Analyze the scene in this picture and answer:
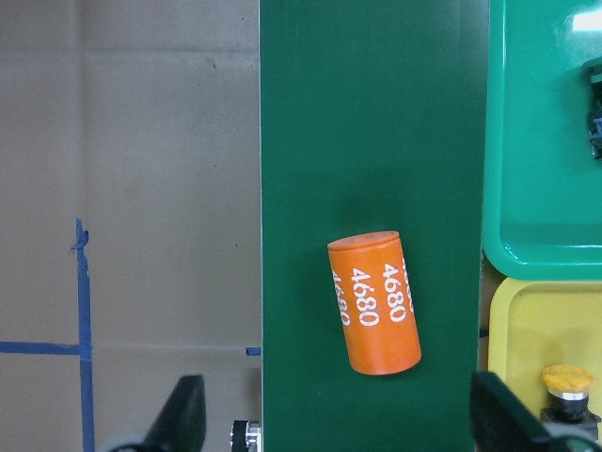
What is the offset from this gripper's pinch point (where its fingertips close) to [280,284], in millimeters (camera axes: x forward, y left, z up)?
(132, 28, 19)

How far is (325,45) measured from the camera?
0.916 feet

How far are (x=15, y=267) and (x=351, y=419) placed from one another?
0.992 ft

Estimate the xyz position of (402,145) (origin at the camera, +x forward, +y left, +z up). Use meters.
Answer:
(0.285, -0.063, 0.051)

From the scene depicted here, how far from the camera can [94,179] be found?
361 mm

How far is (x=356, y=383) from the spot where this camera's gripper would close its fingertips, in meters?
0.149

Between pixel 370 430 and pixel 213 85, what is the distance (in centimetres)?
28.7

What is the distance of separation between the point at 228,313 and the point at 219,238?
64 millimetres

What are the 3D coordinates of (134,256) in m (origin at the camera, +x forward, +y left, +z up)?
(0.365, 0.145, -0.028)

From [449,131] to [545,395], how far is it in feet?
0.829

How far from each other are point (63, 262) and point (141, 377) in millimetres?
118

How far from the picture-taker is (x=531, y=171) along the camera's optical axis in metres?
0.353

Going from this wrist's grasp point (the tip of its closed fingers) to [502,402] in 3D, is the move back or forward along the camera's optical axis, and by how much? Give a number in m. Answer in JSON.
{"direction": "back", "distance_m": 0.037}

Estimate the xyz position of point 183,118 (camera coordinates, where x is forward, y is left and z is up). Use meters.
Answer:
(0.355, 0.100, 0.086)

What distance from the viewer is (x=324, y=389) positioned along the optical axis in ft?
0.979

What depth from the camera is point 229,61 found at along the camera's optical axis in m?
0.351

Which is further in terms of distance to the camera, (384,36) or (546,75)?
(546,75)

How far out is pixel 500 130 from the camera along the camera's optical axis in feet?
1.077

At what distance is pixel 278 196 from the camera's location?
0.287 m

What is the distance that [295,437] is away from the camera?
301mm

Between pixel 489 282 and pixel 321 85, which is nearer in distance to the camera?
pixel 321 85

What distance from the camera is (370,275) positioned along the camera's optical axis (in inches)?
10.11

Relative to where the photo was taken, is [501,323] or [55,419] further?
[55,419]

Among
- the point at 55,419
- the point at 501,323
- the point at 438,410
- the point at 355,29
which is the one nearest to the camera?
the point at 355,29

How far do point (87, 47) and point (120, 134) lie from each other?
0.074m

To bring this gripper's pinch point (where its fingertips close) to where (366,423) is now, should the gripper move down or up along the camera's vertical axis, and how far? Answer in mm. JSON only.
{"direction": "down", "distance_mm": 78}

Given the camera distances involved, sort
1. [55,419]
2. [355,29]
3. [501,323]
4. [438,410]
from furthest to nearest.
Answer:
1. [55,419]
2. [501,323]
3. [438,410]
4. [355,29]
